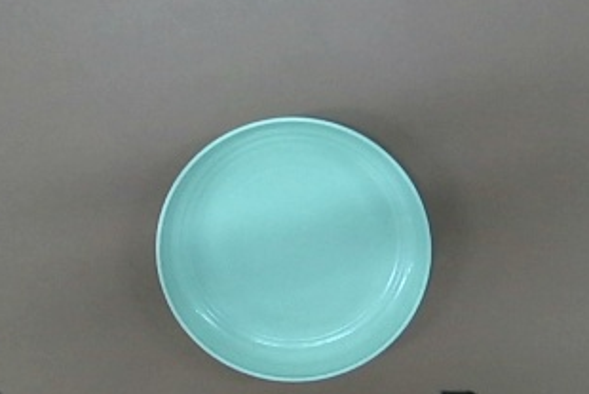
1. The green plate at <295, 244> width? No need to be exact.
Approximately 20 centimetres.
2. Find the depth of the green plate at <295, 244>. No need to be exact.
Approximately 55 centimetres.
